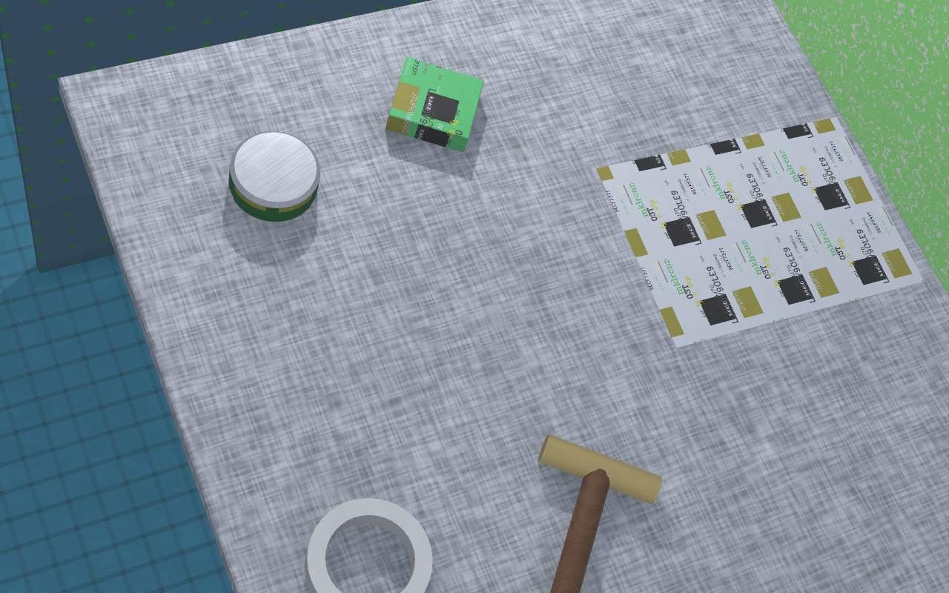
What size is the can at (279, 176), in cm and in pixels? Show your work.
Physical size ≈ 8.4 cm
Edge pixels: (229, 172), (319, 180)
Size in the image = sqrt((319 - 229)^2 + (180 - 172)^2) = 90 px
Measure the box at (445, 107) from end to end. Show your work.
Physical size ≈ 8.2 cm
Edge pixels: (395, 92), (474, 116)
Size in the image = sqrt((474 - 395)^2 + (116 - 92)^2) = 83 px
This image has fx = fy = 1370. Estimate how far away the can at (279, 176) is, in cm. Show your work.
Depth = focal length * physical size / size in the image = 1370 * 8.4 / 90 = 127.9 cm
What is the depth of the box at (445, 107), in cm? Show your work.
Depth = focal length * physical size / size in the image = 1370 * 8.2 / 83 = 135.3 cm
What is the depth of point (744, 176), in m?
1.44
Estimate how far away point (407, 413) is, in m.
1.24
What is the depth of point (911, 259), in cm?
143.7
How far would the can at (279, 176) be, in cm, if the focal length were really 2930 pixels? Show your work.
Depth = focal length * physical size / size in the image = 2930 * 8.4 / 90 = 273.5 cm
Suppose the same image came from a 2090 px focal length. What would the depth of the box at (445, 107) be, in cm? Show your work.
Depth = focal length * physical size / size in the image = 2090 * 8.2 / 83 = 206.5 cm
